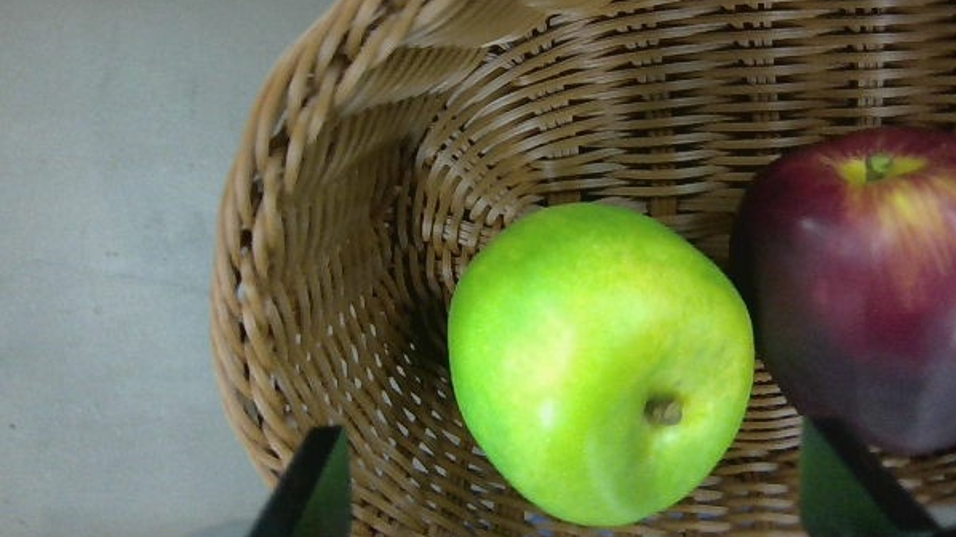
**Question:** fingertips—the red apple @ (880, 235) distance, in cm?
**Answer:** I'd put it at 9.3 centimetres.

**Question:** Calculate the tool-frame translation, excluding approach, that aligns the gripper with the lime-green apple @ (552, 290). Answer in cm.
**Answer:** Go 0.2 centimetres left and 2.4 centimetres up.

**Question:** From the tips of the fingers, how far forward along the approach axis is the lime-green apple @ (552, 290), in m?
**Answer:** It's 0.032 metres.

